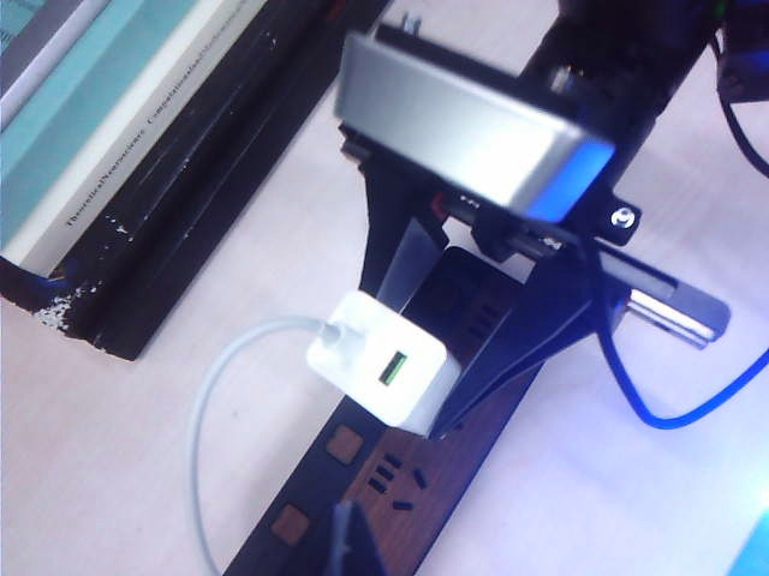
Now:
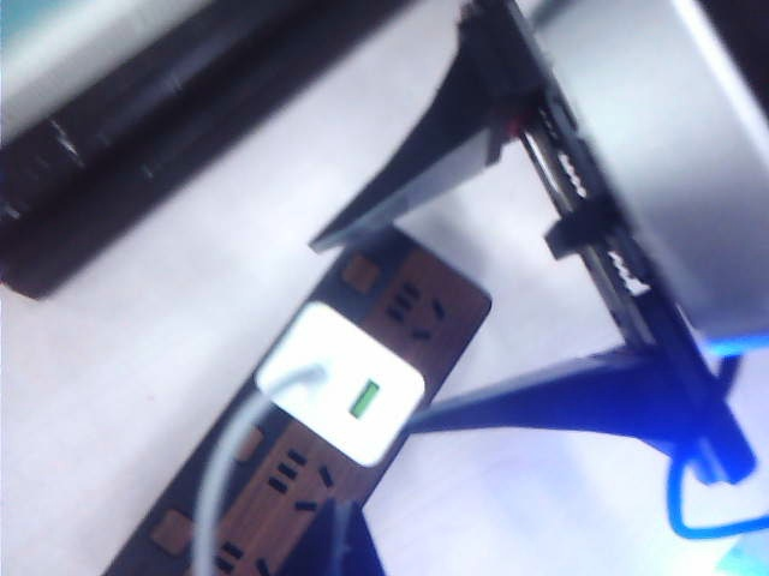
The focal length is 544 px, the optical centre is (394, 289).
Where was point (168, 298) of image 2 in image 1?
[230, 332]
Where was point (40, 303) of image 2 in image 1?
[134, 362]
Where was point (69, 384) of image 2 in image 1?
[171, 422]
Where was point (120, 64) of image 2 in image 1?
[142, 158]
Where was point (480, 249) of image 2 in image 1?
hidden
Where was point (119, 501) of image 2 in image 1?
[231, 508]
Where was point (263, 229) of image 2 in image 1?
[289, 255]
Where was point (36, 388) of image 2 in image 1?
[148, 431]
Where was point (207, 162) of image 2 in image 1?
[231, 217]
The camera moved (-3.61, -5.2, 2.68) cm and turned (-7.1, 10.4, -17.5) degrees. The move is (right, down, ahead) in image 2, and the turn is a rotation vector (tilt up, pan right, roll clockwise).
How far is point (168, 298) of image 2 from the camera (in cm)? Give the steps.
Same point in image 1: (230, 332)
Lens distortion: small
Without the rotation = (230, 332) rotated by (7.1, -10.4, 17.5) degrees = (120, 195)
Parallax in y = 195 - 298 = -103 px
Pixels from centre = 195 - 289 = -94 px
Depth = (focal length · move down - pixels from centre · move ahead) / parallax = (544 · (-5.2) - (-94) · 2.68) / (-103) = (-2828.8 - (-251.92)) / (-103) = -2576.88 / (-103) = 25.0 cm
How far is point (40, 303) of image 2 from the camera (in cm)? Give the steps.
Same point in image 1: (134, 362)
Lens distortion: small
Without the rotation = (134, 362) rotated by (7.1, -10.4, 17.5) degrees = (0, 193)
Parallax in y = 193 - 303 = -110 px
Pixels from centre = 193 - 289 = -96 px
Depth = (focal length · move down - pixels from centre · move ahead) / parallax = (544 · (-5.2) - (-96) · 2.68) / (-110) = (-2828.8 - (-257.28)) / (-110) = -2571.52 / (-110) = 23.4 cm
